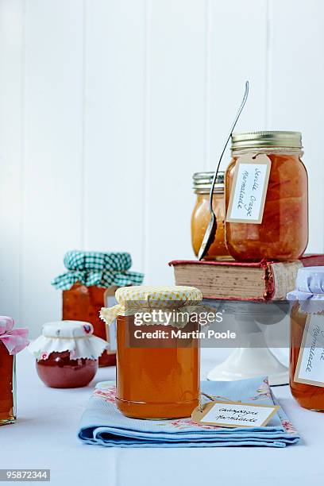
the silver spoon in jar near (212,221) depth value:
1.27 meters.
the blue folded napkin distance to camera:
0.98 meters.
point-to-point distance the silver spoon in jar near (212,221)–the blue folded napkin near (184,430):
0.35 meters.
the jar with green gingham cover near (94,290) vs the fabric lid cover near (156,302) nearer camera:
The fabric lid cover.
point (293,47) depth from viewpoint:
1.61 meters.
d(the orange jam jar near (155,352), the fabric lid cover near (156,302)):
0.05 meters.
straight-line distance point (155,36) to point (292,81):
0.22 meters.
